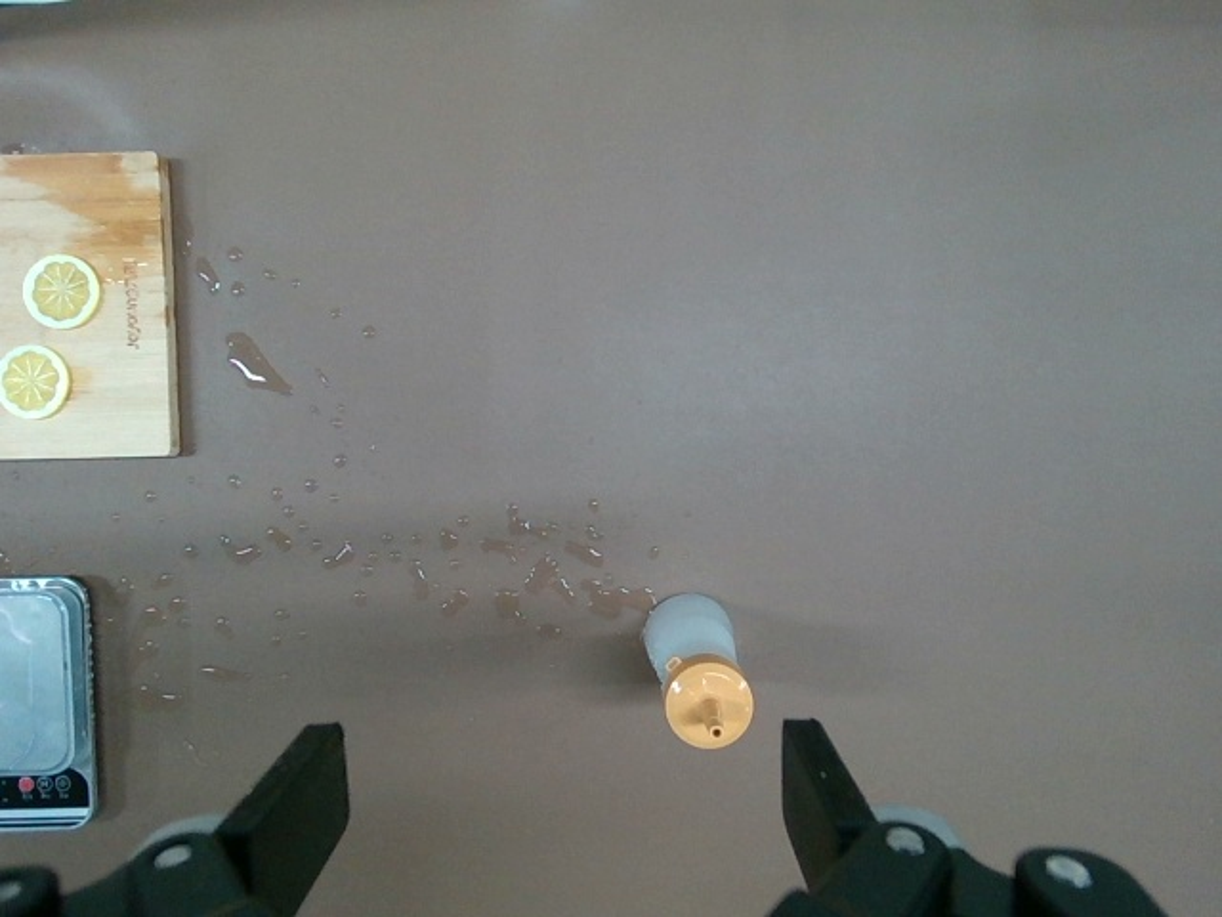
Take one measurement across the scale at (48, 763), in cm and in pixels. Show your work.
Physical size ≈ 20.2 cm
Edge pixels: (48, 577), (48, 828)
Apparent size = 828 − 577 = 251 px
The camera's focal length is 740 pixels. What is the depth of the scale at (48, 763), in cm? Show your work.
Distance from the camera = focal length × physical size ÷ apparent size = 740 × 20.2 ÷ 251 = 59.6 cm
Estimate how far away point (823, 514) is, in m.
0.59
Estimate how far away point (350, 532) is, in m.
0.60
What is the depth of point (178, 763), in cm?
61.0
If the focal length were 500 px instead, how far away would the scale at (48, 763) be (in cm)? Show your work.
Distance from the camera = focal length × physical size ÷ apparent size = 500 × 20.2 ÷ 251 = 40.2 cm
